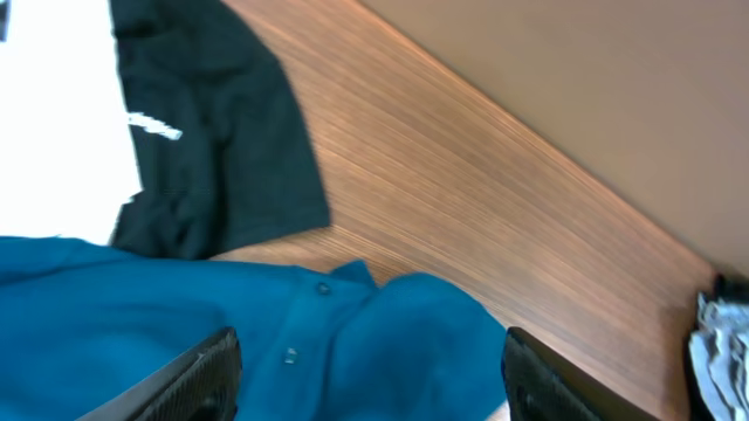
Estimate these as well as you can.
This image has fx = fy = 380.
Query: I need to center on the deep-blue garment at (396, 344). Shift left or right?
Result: Right
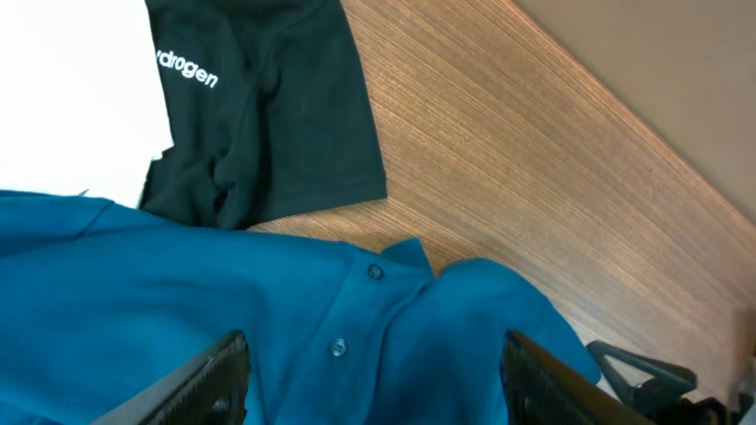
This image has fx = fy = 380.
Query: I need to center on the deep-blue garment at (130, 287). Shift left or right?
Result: Left
